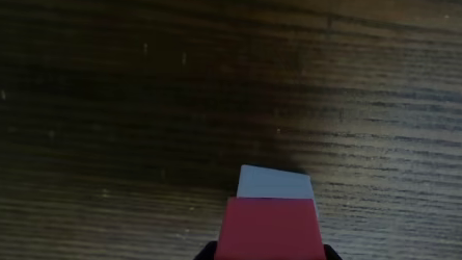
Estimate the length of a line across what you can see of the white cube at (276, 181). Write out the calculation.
True size ~ 2.6 cm
Endpoints: (239, 180), (311, 183)
Apparent size = sqrt((311 - 239)**2 + (183 - 180)**2) = 72 px
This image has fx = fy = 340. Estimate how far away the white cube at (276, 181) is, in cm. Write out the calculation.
Depth = focal length * true size / apparent size = 340 * 2.6 / 72 = 12.3 cm
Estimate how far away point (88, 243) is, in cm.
13.6
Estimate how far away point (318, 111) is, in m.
0.119
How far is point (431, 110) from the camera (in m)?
0.119
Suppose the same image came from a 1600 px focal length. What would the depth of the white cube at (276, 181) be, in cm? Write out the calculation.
Depth = focal length * true size / apparent size = 1600 * 2.6 / 72 = 57.8 cm
